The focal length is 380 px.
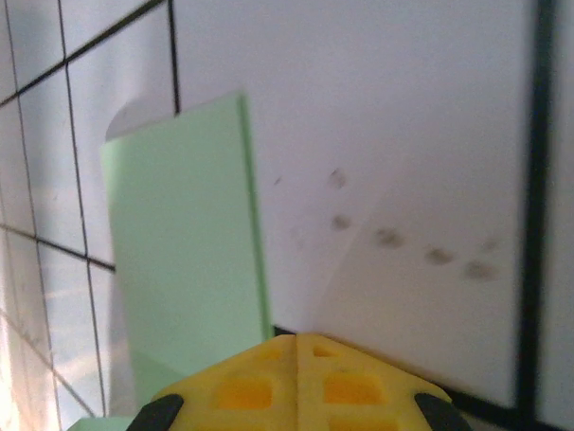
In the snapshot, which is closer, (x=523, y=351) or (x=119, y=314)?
(x=523, y=351)

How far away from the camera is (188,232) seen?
4.94 inches

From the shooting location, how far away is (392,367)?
71 millimetres

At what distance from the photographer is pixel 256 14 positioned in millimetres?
92

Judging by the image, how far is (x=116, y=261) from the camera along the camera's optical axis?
17.0 centimetres

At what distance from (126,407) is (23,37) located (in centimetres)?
22.5

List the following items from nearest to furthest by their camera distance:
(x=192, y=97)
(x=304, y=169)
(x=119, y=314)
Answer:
(x=304, y=169) < (x=192, y=97) < (x=119, y=314)

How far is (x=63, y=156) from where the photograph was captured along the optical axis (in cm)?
20.3

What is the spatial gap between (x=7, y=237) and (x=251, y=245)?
33.6 centimetres

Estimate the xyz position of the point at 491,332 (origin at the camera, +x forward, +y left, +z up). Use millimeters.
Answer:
(64, -35, -20)

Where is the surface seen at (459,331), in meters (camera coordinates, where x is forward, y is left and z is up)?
(0.068, -0.031, -0.021)

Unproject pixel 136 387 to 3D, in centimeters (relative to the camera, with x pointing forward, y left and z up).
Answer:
(17.3, 7.0, -8.1)

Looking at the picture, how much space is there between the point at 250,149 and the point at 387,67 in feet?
0.14

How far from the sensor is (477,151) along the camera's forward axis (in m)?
0.06

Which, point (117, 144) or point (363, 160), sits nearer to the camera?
point (363, 160)

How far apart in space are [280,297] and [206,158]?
4.7cm

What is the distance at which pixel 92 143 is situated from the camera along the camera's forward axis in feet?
0.57

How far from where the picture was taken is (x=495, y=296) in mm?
63

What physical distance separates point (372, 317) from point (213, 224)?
0.06m

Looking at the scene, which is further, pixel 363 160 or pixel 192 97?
pixel 192 97

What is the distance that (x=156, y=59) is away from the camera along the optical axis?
0.13 metres

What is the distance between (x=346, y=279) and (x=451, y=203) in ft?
0.10

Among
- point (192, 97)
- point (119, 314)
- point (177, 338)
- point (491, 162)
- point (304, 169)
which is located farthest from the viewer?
point (119, 314)
